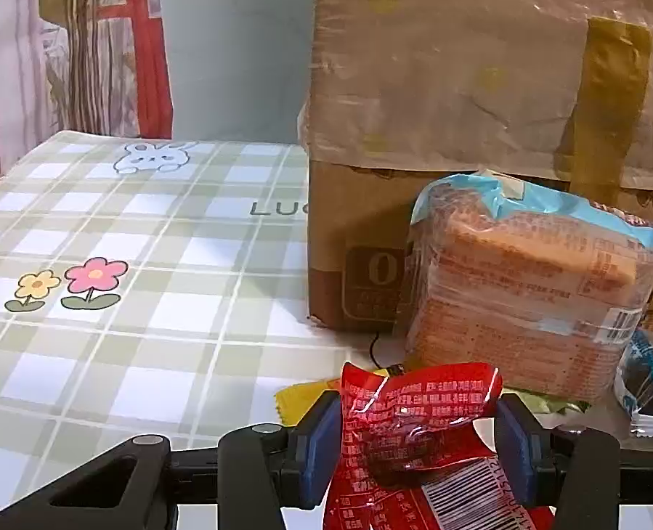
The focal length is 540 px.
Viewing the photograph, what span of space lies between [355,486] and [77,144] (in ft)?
1.628

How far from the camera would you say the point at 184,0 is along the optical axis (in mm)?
1021

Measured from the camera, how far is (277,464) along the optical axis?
0.312 feet

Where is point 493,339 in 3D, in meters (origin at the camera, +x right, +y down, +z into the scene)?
(0.064, 0.029, 0.200)

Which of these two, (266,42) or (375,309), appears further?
(266,42)

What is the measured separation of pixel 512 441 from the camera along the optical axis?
0.111 meters

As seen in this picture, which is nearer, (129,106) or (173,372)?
(173,372)

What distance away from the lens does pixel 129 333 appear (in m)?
0.272

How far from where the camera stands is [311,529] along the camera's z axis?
0.586 feet

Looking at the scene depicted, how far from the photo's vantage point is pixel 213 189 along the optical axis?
0.415 meters

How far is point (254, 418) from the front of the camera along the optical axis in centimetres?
22.7

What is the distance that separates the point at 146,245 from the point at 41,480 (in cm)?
18.2

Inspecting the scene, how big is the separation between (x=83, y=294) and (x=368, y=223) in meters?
0.176

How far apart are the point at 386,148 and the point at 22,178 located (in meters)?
0.379

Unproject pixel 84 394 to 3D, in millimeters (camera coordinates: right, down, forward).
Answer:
(-116, 59, 234)

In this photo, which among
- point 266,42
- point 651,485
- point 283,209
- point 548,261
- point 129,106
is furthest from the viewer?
point 266,42

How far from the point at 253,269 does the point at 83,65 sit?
0.461 m

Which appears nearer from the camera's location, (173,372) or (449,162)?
(449,162)

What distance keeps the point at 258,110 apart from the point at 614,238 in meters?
1.206

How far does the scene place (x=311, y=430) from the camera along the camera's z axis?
0.354ft

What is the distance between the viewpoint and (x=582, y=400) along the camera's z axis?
0.690ft

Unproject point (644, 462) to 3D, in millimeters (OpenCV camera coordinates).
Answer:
(55, 36, 80)

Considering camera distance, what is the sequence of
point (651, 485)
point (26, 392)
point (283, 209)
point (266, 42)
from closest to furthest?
1. point (651, 485)
2. point (26, 392)
3. point (283, 209)
4. point (266, 42)
